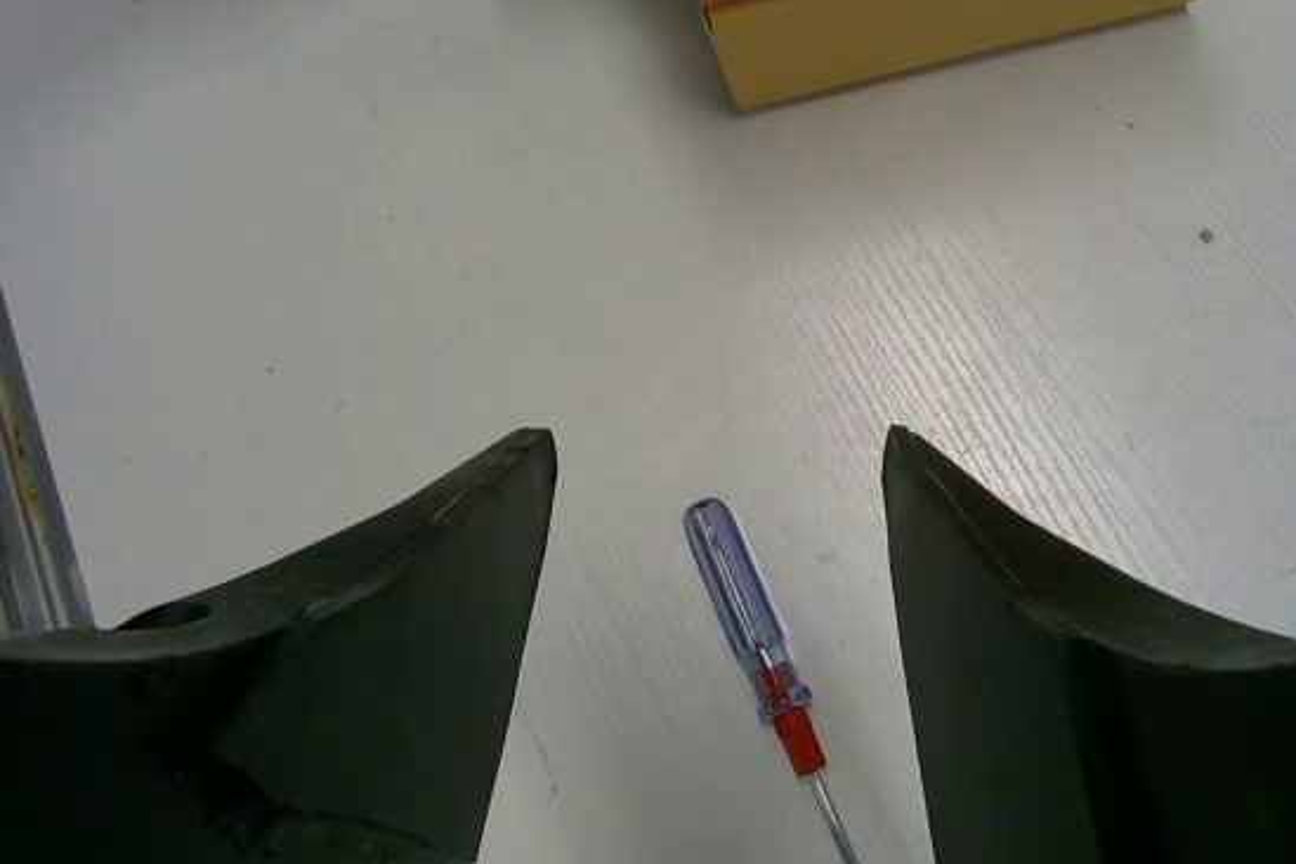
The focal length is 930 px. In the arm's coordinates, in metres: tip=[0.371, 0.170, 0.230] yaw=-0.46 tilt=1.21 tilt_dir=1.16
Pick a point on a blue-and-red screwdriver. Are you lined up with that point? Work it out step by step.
Blue-and-red screwdriver: at (751, 626)
Going straight down, the gripper lands at: (814, 570)
Offset right in the image ≈ -0.023 m
Offset up in the image ≈ -0.021 m
Image right, in the arm's axes = (cos(yaw), sin(yaw)) = (cos(-0.46), sin(-0.46)) = (0.896, -0.444)
Image up, in the arm's axes = (-sin(yaw), cos(yaw)) = (0.444, 0.896)
Move = offset right · image right + offset up · image up = -0.023 · (0.896, -0.444) + (-0.021) · (0.444, 0.896) = (-0.030, -0.009) m
Target = tip + move = (0.371, 0.170) + (-0.030, -0.009) = (0.341, 0.161) m
Length of the move = √((-0.030)² + (-0.009)²) = 0.031 m
Lined up (within 0.02 m)? 0.031 ≥ 0.02, so no
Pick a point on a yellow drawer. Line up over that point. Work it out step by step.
Yellow drawer: at (969, 8)
Going straight down, the gripper lands at: (814, 570)
Offset right in the image ≈ 0.068 m
Offset up in the image ≈ 0.210 m
Image right, in the arm's axes = (cos(yaw), sin(yaw)) = (cos(-0.46), sin(-0.46)) = (0.896, -0.444)
Image up, in the arm's axes = (-sin(yaw), cos(yaw)) = (0.444, 0.896)
Move = offset right · image right + offset up · image up = 0.068 · (0.896, -0.444) + 0.210 · (0.444, 0.896) = (0.154, 0.158) m
Target = tip + move = (0.371, 0.170) + (0.154, 0.158) = (0.525, 0.328) m
Length of the move = √(0.154² + 0.158²) = 0.221 m
Already lined up (within 0.02 m)? 0.221 ≥ 0.02, so no
